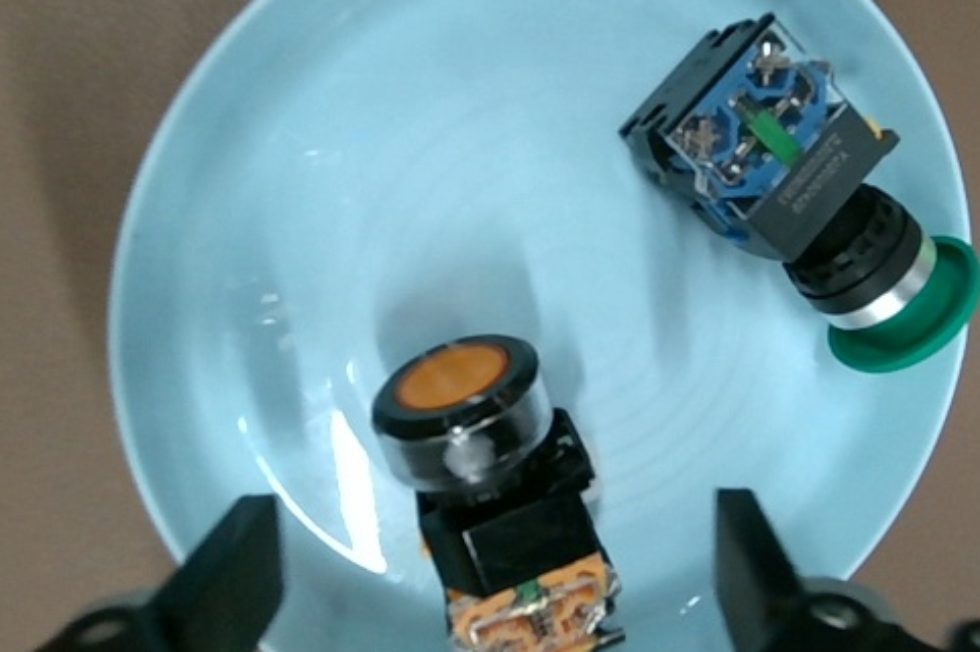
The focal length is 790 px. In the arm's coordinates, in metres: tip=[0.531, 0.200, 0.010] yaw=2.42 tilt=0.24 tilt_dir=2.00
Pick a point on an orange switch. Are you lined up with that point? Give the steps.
Orange switch: at (496, 500)
Going straight down, the gripper lands at: (502, 513)
Gap right in the image ≈ -0.002 m
Gap up in the image ≈ 0.006 m
Image right, in the arm's axes = (cos(yaw), sin(yaw)) = (cos(2.42), sin(2.42)) = (-0.751, 0.661)
Image up, in the arm's axes = (-sin(yaw), cos(yaw)) = (-0.661, -0.751)
Move = gap right · image right + gap up · image up = -0.002 · (-0.751, 0.661) + 0.006 · (-0.661, -0.751) = (-0.002, -0.006) m
Target = tip + move = (0.531, 0.200) + (-0.002, -0.006) = (0.529, 0.194) m
Length of the move = √((-0.002)² + (-0.006)²) = 0.006 m
Lined up (within 0.02 m)? 0.006 < 0.02, so yes
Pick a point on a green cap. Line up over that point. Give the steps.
Green cap: at (913, 314)
Going straight down, the gripper lands at: (502, 513)
Gap right in the image ≈ 0.091 m
Gap up in the image ≈ 0.036 m
Image right, in the arm's axes = (cos(yaw), sin(yaw)) = (cos(2.42), sin(2.42)) = (-0.751, 0.661)
Image up, in the arm's axes = (-sin(yaw), cos(yaw)) = (-0.661, -0.751)
Move = gap right · image right + gap up · image up = 0.091 · (-0.751, 0.661) + 0.036 · (-0.661, -0.751) = (-0.092, 0.033) m
Target = tip + move = (0.531, 0.200) + (-0.092, 0.033) = (0.439, 0.233) m
Length of the move = √((-0.092)² + 0.033²) = 0.098 m
Already lined up (within 0.02 m)? 0.098 ≥ 0.02, so no
